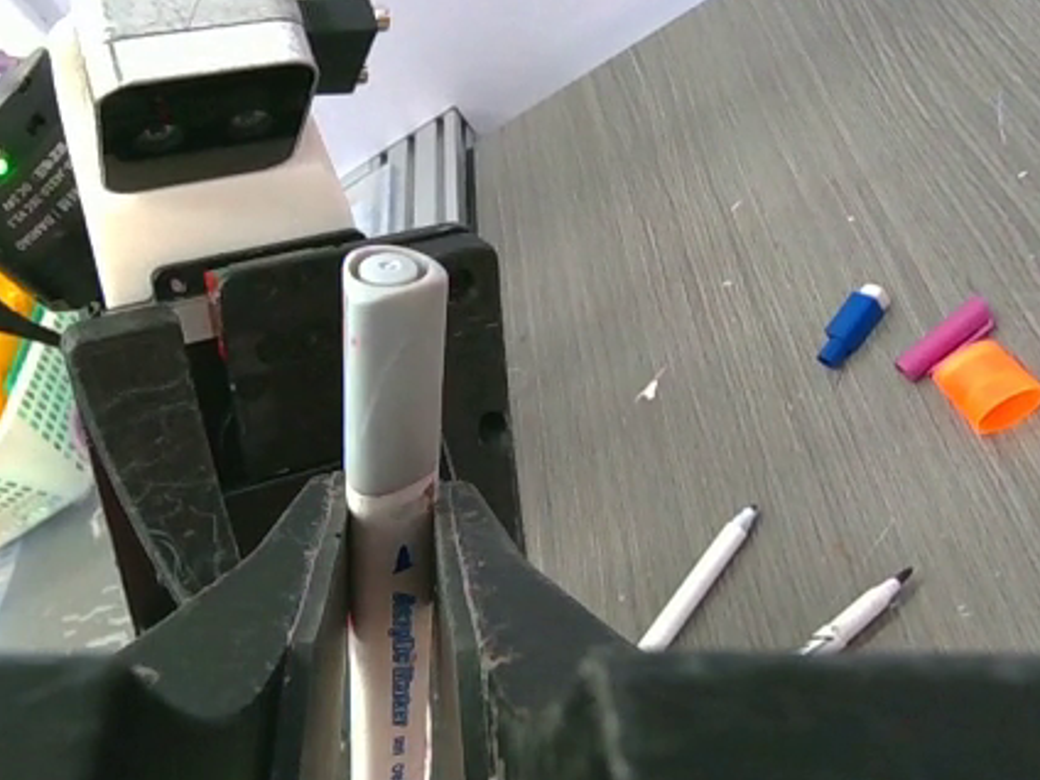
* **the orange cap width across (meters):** 0.033
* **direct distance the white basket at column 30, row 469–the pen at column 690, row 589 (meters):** 0.552
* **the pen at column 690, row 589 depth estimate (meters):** 0.400
